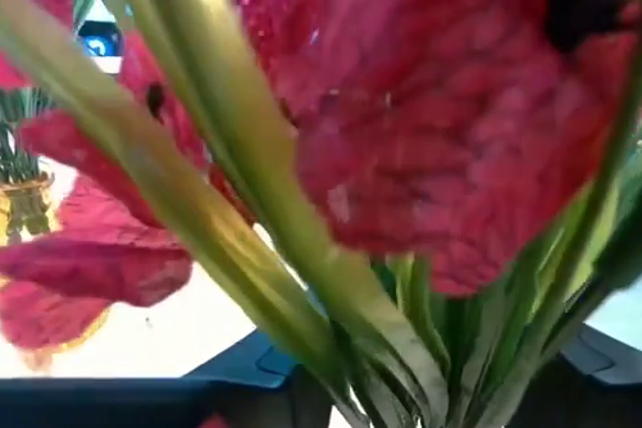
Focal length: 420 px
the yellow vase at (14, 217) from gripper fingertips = 0.262 m
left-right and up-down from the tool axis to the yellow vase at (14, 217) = left 0.225 m / down 0.027 m
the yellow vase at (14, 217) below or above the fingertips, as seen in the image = above
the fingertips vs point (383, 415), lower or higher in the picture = higher
